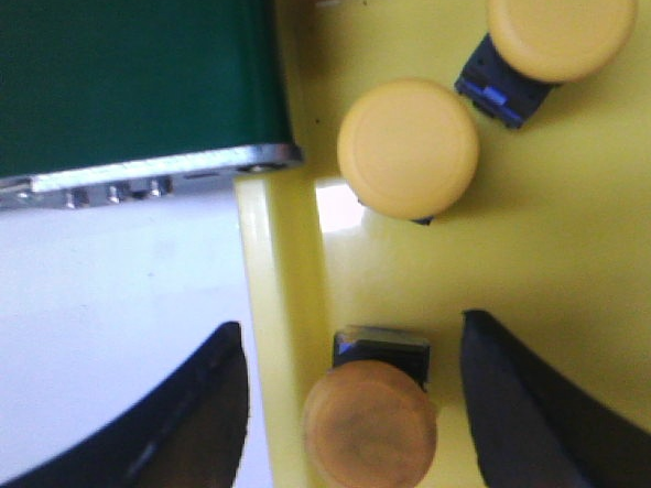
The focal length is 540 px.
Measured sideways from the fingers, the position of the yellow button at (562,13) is 54 mm to the right.
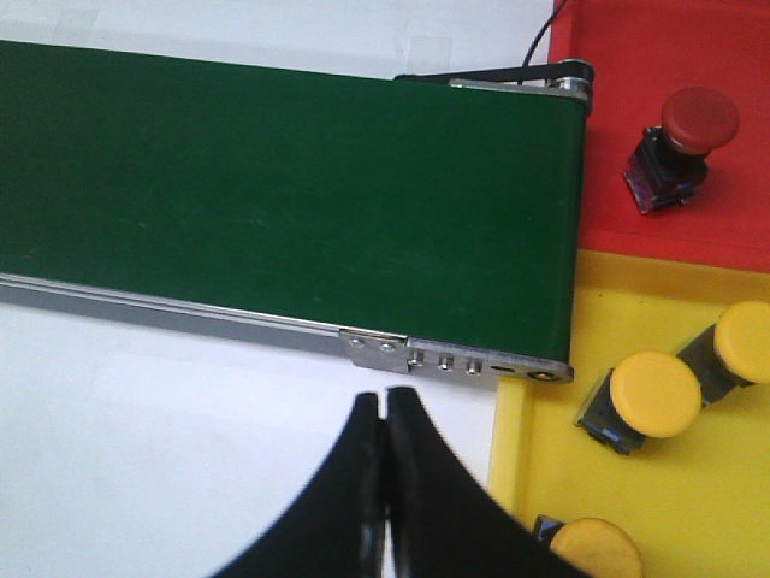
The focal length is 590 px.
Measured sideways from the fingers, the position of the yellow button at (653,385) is 117 mm to the right.
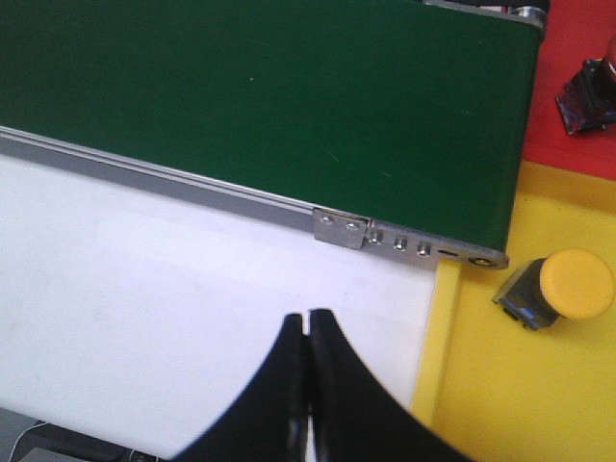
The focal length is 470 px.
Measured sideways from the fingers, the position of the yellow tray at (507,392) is 125 mm to the right.
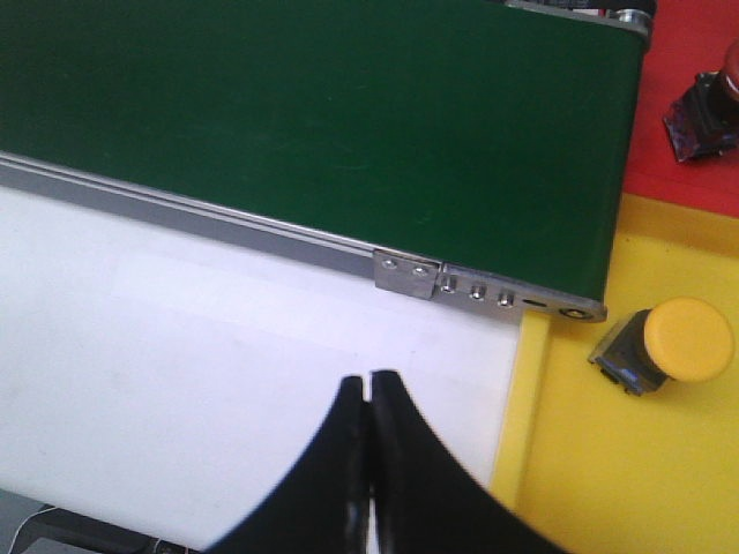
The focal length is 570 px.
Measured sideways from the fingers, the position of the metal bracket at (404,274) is 16 mm to the right.
